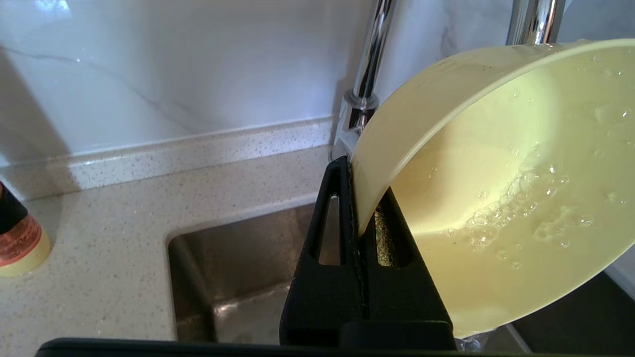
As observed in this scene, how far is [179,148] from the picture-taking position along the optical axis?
441 mm
